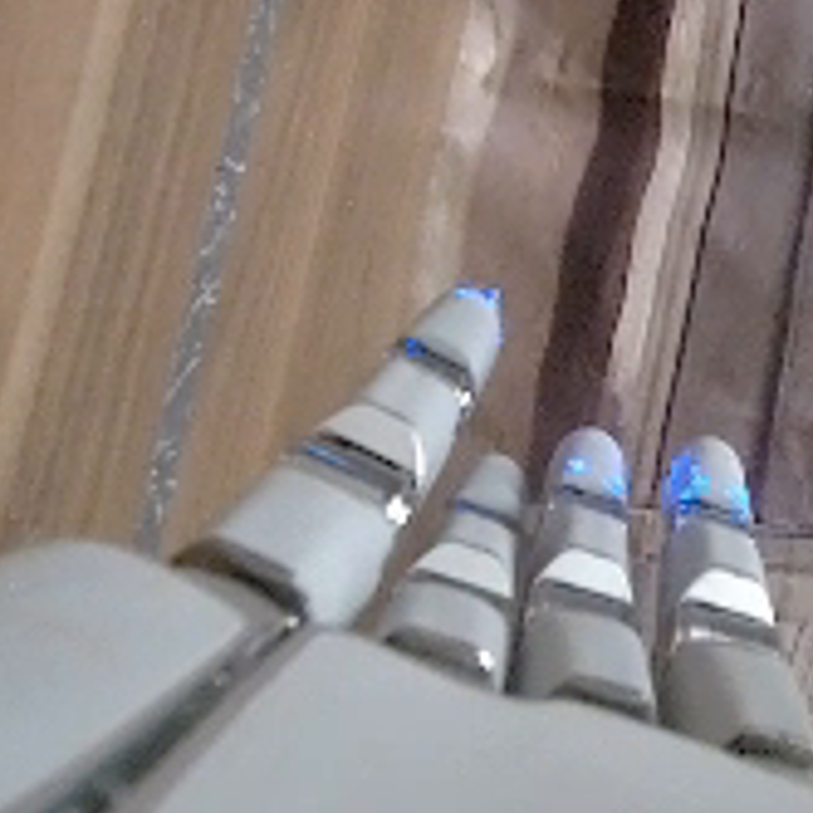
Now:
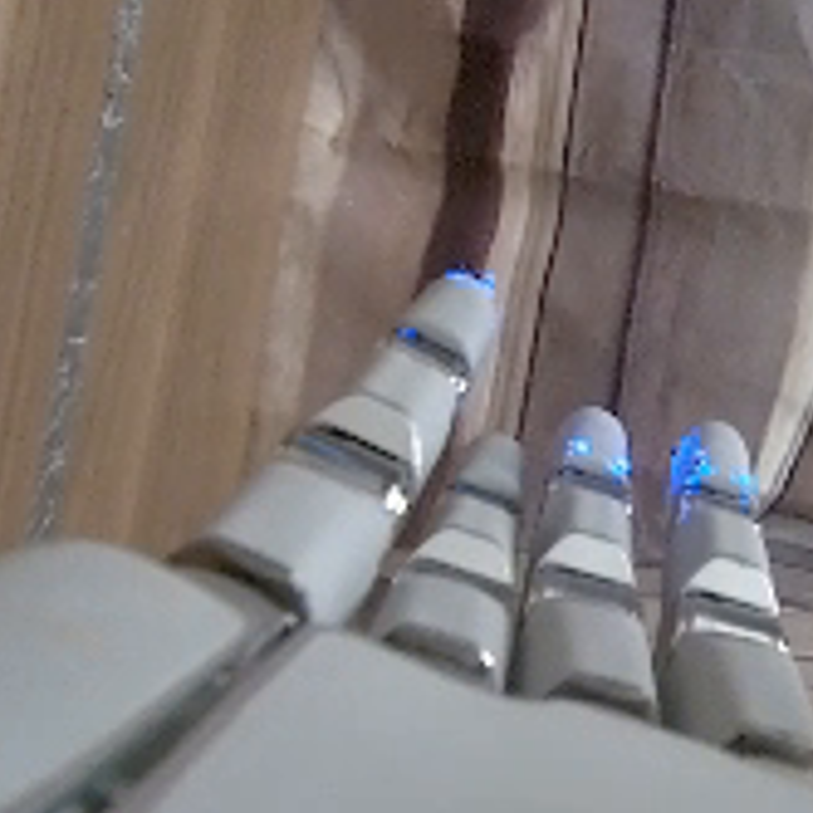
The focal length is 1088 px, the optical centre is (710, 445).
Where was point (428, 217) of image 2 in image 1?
[582, 154]
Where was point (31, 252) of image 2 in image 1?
[196, 30]
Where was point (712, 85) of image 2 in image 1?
out of view
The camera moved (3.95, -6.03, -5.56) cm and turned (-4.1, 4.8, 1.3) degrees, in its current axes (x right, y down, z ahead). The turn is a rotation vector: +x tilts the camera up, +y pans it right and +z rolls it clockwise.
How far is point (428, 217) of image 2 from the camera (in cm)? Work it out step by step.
In image 1: (582, 154)
Lens distortion: small, but non-square pixels can throw off triangulation
Estimated depth ≈ 60.1 cm
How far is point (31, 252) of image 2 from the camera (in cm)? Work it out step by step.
In image 1: (196, 30)
Lens distortion: small, but non-square pixels can throw off triangulation
Estimated depth ≈ 30.7 cm
